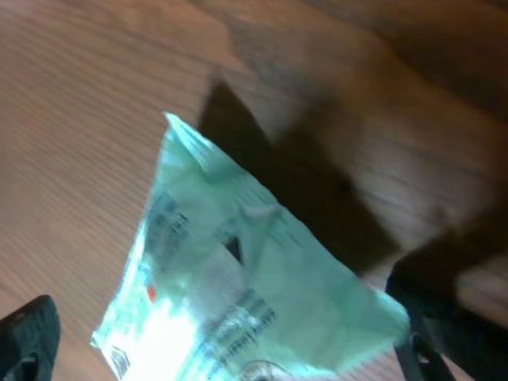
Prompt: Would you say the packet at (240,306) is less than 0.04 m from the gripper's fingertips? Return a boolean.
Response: true

